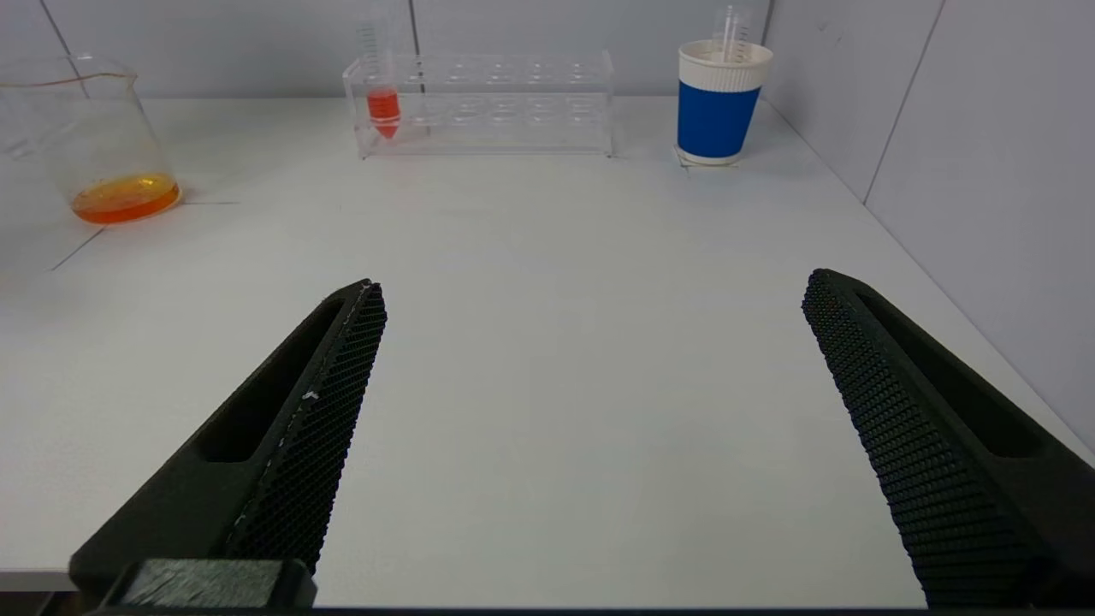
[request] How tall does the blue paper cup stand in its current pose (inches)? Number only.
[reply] 3.5
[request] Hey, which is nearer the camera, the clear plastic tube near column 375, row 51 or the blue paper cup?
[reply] blue paper cup
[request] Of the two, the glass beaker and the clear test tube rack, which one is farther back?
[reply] clear test tube rack
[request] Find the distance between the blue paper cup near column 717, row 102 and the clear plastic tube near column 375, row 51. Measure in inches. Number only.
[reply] 15.2
